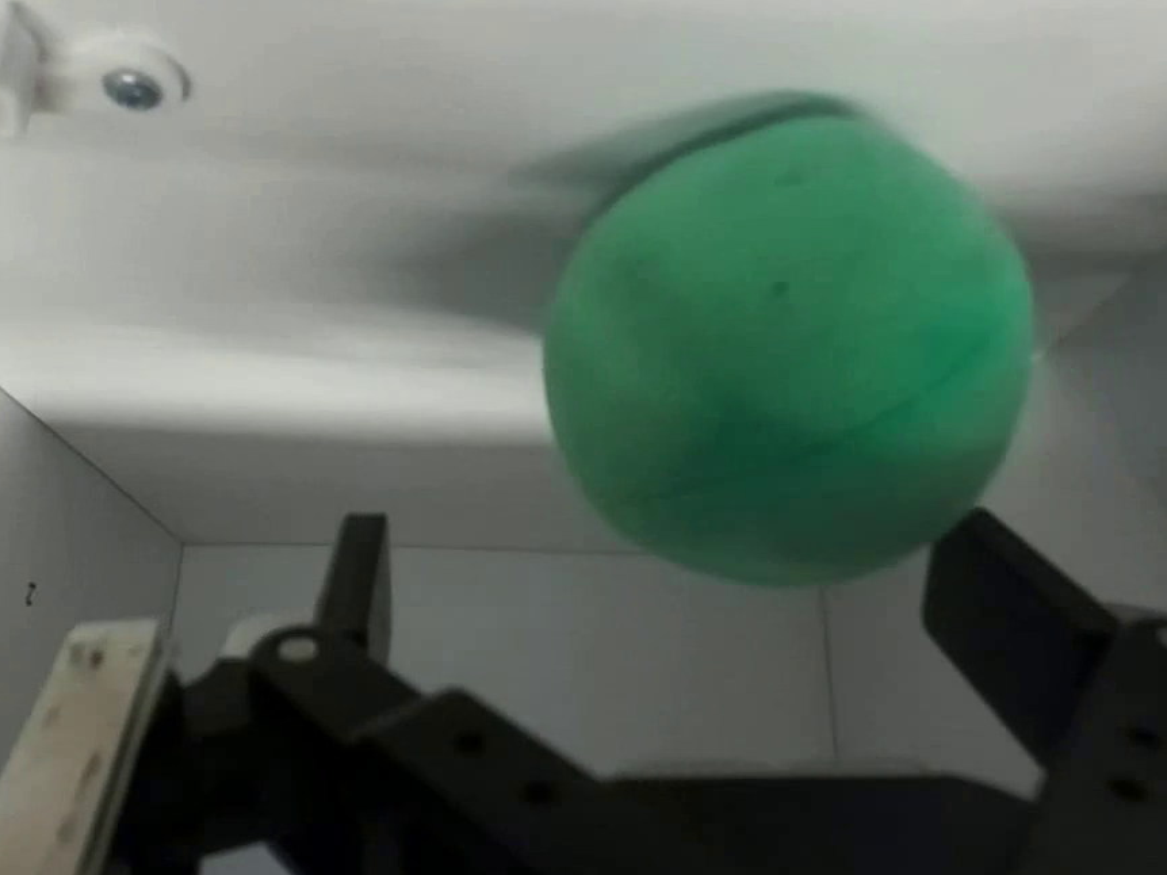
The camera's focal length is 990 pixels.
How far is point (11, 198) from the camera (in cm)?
16.6
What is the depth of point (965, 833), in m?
0.09
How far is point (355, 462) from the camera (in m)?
0.28
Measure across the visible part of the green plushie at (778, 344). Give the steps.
True size ≈ 6.7 cm
Opposite edges: (638, 185), (942, 532)
Size in pixels = √((942 − 638)² + (532 − 185)²) = 461 px
